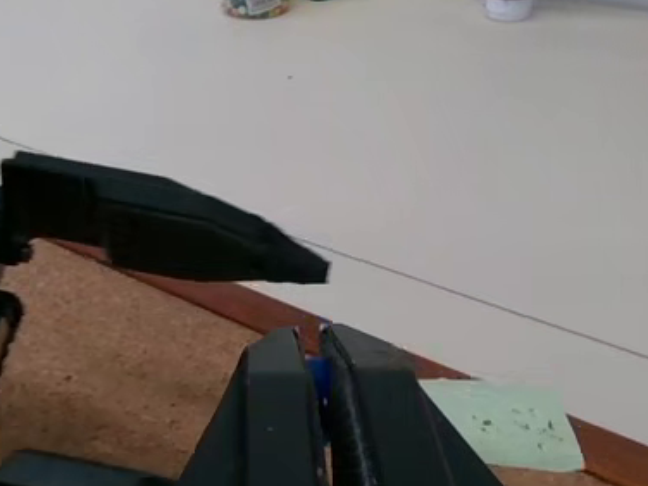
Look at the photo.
<question>At what distance from the camera does the spot at (14,247) appear?</question>
<answer>Maybe 15.0 centimeters.</answer>
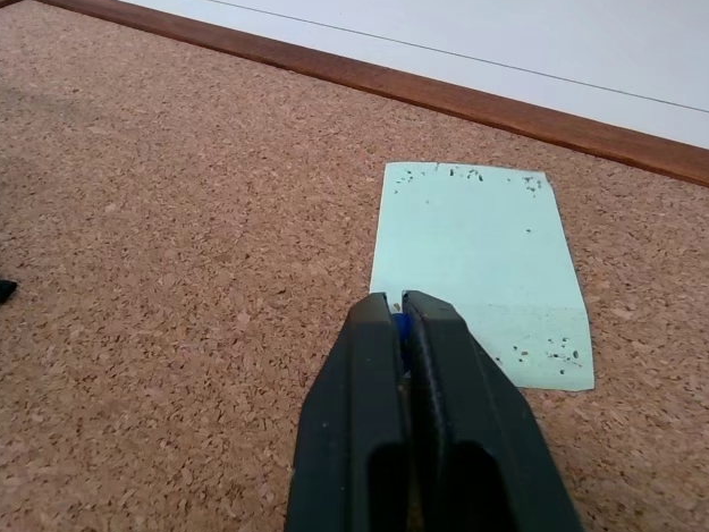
<question>At what distance from the camera does the spot at (159,200) appear?</question>
<answer>Maybe 13.6 centimeters.</answer>
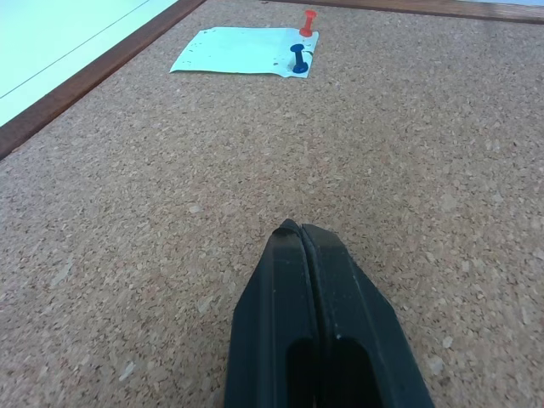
<question>At what distance from the camera does the spot at (136,131) appear?</question>
<answer>Maybe 15.2 centimeters.</answer>
